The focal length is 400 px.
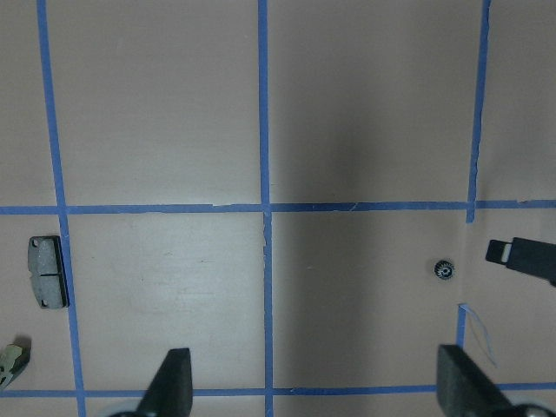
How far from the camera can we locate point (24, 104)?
1.474 ft

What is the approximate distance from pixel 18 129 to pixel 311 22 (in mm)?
349

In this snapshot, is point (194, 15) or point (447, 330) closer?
point (194, 15)

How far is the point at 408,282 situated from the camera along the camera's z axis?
0.49 metres

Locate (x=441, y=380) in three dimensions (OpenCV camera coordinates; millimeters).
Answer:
(56, 59, 140)

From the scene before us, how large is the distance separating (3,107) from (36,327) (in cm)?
26.5

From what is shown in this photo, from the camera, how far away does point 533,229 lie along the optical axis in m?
0.48

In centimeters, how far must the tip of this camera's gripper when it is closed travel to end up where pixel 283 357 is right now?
36.9

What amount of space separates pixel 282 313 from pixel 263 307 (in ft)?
0.08

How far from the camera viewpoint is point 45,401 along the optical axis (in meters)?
0.51

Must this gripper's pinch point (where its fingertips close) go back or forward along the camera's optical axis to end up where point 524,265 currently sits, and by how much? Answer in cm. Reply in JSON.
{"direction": "forward", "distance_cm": 18.2}

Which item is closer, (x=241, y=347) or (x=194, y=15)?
(x=194, y=15)

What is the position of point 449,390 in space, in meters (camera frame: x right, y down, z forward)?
(0.056, 0.060, 0.134)

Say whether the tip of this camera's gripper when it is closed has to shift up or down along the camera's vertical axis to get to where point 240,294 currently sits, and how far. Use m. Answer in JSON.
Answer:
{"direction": "down", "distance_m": 0.045}

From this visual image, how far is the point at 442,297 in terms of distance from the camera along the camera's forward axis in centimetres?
49.5

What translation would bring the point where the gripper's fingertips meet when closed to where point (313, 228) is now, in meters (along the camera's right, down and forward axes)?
(0.027, -0.035, 0.318)

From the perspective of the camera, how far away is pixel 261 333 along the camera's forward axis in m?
0.50

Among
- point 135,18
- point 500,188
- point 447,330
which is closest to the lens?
point 135,18

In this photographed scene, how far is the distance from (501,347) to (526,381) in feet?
0.20

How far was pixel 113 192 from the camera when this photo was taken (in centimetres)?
46.8

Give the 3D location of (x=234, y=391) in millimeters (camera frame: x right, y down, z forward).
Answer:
(-58, 231, 514)

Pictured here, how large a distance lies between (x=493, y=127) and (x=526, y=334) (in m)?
0.27

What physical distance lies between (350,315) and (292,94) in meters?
0.28

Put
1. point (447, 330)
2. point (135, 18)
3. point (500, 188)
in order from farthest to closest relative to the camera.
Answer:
point (447, 330) → point (500, 188) → point (135, 18)

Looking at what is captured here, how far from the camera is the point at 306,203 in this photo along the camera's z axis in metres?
0.47

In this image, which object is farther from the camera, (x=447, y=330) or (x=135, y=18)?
(x=447, y=330)

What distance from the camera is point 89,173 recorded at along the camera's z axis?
1.522 ft
